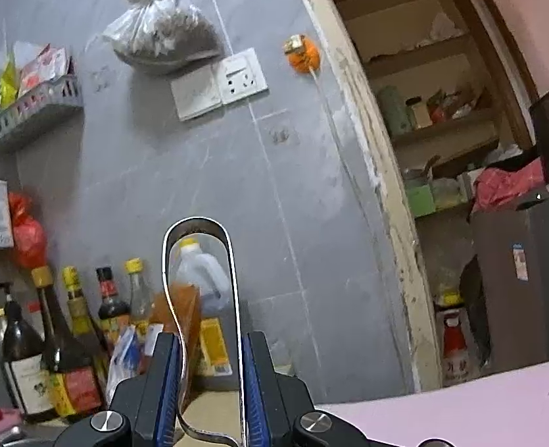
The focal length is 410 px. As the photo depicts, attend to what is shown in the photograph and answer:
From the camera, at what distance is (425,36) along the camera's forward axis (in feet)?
6.019

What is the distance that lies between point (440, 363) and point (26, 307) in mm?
791

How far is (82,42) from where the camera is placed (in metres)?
0.774

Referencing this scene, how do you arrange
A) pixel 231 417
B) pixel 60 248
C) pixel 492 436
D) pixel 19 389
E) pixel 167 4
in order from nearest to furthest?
pixel 492 436, pixel 231 417, pixel 19 389, pixel 167 4, pixel 60 248

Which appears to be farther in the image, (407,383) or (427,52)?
(427,52)

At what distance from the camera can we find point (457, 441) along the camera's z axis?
0.292 m

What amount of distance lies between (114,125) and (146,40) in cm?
20.3

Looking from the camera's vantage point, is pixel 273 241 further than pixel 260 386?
Yes

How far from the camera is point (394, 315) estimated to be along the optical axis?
63.6 centimetres

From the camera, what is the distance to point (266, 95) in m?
0.675

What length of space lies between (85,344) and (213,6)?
2.191 feet

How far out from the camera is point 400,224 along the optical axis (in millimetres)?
638

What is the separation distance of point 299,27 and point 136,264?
1.702 ft

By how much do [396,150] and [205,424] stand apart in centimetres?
167.4

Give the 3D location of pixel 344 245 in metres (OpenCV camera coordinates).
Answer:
(0.114, 0.035, 0.653)

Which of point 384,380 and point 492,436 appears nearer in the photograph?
point 492,436

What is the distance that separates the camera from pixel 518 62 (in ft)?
4.933

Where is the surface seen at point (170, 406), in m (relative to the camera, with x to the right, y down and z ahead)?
(-0.023, 0.043, 0.086)

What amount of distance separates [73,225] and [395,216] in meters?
0.637

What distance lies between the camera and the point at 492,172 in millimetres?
1568

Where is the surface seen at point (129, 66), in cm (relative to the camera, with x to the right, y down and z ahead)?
(-28.3, -32.3, 74.1)

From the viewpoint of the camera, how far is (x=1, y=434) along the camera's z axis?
500mm

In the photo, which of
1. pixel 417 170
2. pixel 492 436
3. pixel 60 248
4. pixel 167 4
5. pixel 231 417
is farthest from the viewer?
pixel 417 170
